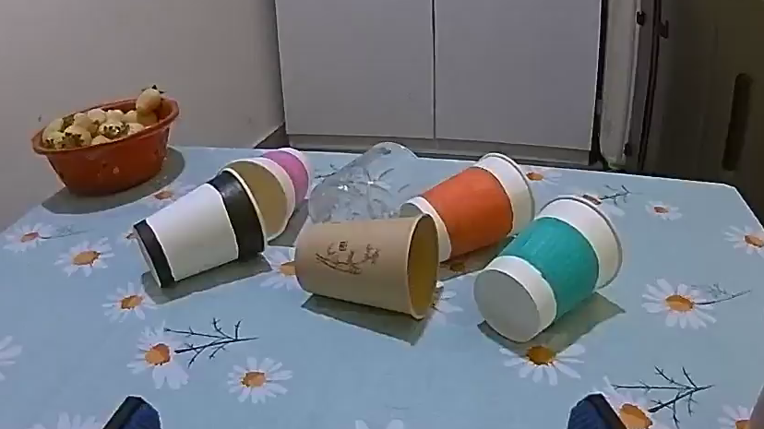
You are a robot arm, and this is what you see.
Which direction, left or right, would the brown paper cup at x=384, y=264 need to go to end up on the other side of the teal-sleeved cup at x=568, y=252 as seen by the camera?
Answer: right
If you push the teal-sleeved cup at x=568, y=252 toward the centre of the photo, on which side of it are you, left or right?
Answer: right
